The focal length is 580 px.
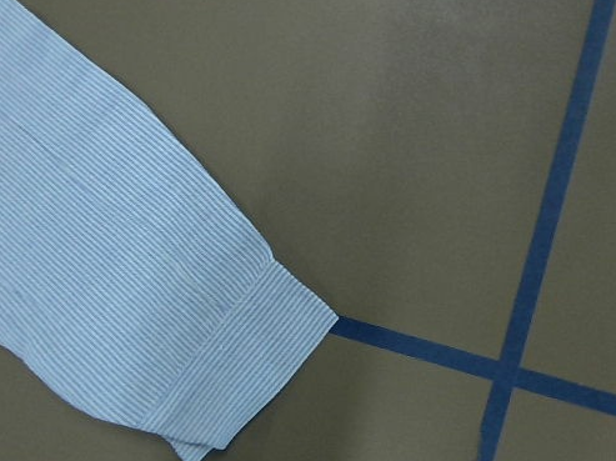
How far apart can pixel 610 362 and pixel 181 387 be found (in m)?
0.207

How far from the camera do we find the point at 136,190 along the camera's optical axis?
0.977 ft

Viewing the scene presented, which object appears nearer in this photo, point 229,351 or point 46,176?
point 229,351

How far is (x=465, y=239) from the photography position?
282 mm

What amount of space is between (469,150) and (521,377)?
0.113m

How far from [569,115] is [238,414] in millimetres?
218

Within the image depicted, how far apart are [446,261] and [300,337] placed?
0.081 m

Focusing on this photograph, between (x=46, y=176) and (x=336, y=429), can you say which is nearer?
(x=336, y=429)

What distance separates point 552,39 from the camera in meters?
0.284

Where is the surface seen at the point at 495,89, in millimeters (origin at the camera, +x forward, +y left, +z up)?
(285, -93, 70)

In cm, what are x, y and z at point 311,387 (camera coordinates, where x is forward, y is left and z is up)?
(28.6, -0.2, -7.8)

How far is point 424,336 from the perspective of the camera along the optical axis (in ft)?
0.922

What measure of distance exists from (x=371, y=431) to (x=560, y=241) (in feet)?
0.427

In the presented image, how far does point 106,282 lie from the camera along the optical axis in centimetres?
29.8

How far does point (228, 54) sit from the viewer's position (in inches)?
11.85

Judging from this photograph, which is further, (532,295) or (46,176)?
(46,176)

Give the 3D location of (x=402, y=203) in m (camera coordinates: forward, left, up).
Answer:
(0.286, -0.047, 0.014)

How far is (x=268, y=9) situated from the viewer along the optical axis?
11.83 inches

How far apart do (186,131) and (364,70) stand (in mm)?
96

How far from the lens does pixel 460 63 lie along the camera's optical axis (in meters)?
0.288

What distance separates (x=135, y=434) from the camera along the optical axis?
0.294 metres
